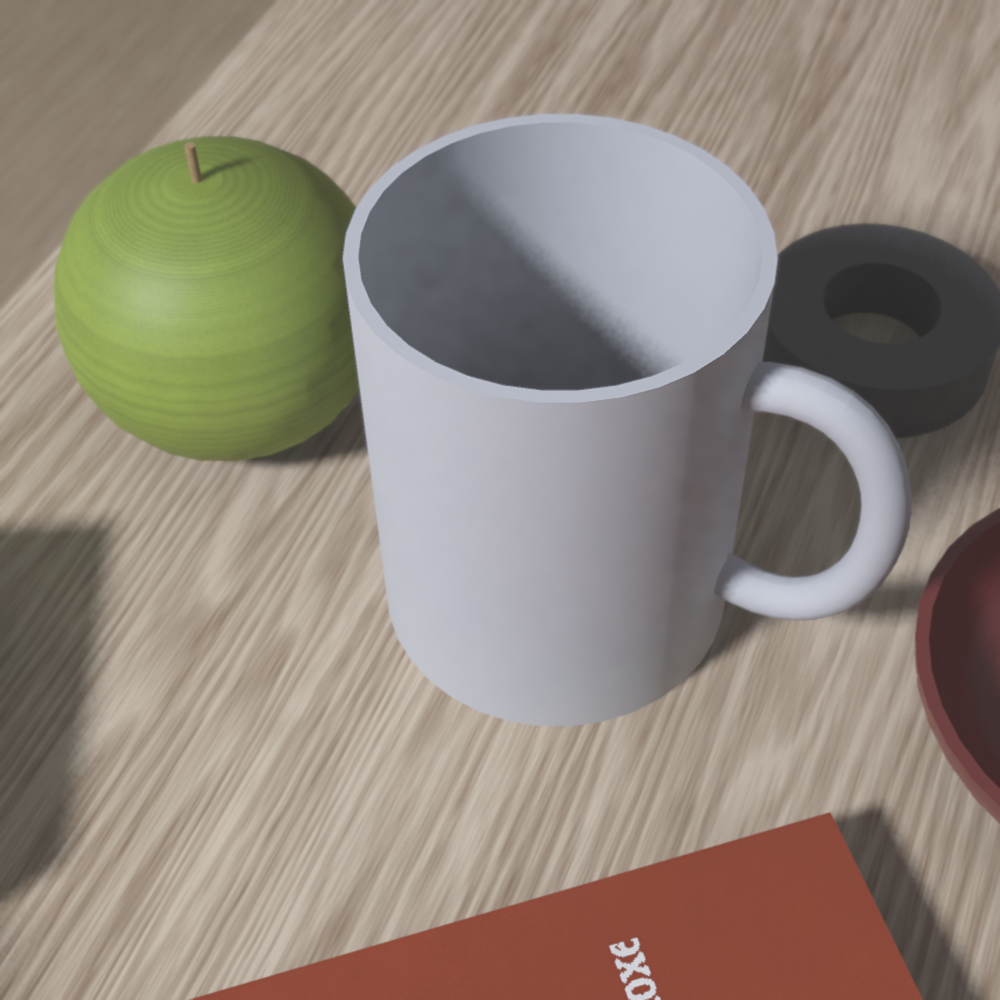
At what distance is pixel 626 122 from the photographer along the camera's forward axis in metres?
0.326

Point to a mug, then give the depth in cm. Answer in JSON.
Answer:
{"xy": [588, 490], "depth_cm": 29.4}

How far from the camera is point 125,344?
0.362 metres

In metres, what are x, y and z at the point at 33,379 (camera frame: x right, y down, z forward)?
(-0.132, -0.034, 0.435)

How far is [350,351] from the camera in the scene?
380mm

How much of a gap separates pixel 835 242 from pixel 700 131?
85 millimetres

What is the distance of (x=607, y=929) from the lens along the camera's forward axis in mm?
310

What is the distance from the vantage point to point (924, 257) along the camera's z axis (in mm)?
432

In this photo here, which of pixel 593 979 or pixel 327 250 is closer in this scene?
pixel 593 979

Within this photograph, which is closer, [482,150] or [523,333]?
[482,150]

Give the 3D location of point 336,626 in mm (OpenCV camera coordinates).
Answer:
(-40, 31, 378)

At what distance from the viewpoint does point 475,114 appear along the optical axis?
0.509 metres

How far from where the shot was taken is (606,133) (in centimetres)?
32.7

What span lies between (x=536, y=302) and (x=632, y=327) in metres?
0.024

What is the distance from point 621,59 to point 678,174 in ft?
0.717

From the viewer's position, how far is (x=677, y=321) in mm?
355

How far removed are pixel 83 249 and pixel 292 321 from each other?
54mm

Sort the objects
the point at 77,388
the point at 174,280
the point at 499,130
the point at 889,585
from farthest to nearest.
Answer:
the point at 77,388 → the point at 889,585 → the point at 174,280 → the point at 499,130
